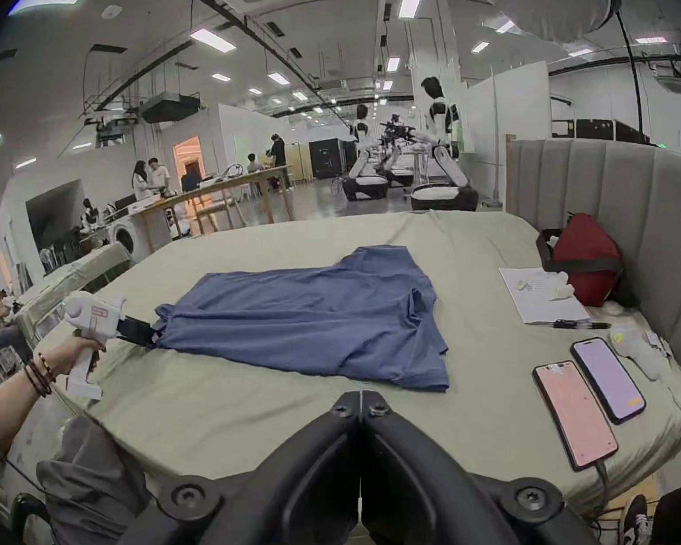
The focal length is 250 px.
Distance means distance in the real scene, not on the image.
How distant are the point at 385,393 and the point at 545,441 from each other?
21.7 centimetres

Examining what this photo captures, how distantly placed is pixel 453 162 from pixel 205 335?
8.581 feet

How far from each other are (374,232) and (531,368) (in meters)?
0.71

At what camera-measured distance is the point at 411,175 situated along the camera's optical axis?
459.2 cm

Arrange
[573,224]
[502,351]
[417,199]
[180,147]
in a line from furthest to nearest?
1. [180,147]
2. [417,199]
3. [573,224]
4. [502,351]

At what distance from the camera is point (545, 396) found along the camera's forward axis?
22.5 centimetres

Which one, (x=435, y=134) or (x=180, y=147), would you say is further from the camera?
(x=180, y=147)

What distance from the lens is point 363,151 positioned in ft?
11.81

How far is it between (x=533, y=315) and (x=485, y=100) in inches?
141.99

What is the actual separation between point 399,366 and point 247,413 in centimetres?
22.0

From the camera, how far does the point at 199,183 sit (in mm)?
2289

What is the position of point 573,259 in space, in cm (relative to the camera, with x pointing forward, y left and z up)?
(37.6, -49.2, 3.7)

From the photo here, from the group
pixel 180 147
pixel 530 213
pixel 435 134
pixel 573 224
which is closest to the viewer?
pixel 573 224

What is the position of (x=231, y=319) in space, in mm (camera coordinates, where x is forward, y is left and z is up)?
(493, 230, -96)

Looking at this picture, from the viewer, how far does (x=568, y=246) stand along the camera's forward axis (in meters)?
0.42

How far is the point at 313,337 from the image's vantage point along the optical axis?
407 millimetres

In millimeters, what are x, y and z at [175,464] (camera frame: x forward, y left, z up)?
(214, 223, -241)

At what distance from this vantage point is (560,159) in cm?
51.5

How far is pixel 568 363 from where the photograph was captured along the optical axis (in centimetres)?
24.8

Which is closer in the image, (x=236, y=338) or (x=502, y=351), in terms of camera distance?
(x=502, y=351)

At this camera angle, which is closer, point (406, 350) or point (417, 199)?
point (406, 350)

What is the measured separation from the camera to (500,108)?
223.5cm

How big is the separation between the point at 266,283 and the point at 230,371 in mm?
289
